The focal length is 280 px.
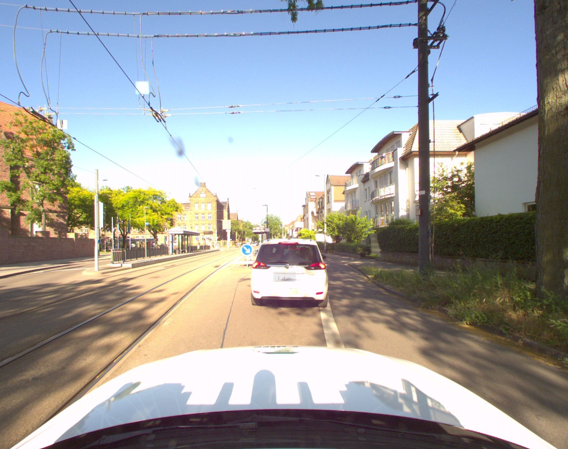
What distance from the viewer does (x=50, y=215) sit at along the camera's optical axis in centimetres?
3564

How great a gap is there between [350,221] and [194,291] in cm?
2241

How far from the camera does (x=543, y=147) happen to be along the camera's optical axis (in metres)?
4.91

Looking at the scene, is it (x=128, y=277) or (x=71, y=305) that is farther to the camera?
(x=128, y=277)

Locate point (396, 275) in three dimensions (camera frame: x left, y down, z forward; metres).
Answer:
(-3.57, 1.62, 8.92)

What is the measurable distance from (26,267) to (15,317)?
15.9m

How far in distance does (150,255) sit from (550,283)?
2728 cm

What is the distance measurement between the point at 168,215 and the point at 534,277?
59.0 meters

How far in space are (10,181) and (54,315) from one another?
39.2m

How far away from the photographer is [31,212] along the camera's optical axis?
3013 centimetres

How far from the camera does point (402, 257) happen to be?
16470 mm

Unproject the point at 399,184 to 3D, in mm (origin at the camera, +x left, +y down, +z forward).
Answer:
(-10290, -3413, 25431)

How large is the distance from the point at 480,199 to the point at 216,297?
55.9 feet

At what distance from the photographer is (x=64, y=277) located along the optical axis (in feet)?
41.3

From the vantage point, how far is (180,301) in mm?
7106

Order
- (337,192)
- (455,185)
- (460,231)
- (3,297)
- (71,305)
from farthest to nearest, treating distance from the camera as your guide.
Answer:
1. (337,192)
2. (455,185)
3. (460,231)
4. (3,297)
5. (71,305)

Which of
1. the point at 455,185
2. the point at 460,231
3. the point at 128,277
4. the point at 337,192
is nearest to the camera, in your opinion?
the point at 460,231

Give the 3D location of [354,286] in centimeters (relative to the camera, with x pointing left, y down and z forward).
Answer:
(-243, 215, 965)

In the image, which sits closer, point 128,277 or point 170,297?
point 170,297

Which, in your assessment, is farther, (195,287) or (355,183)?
(355,183)

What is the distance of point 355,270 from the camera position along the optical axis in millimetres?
14774

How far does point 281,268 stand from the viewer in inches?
236

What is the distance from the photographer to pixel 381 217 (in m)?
28.8
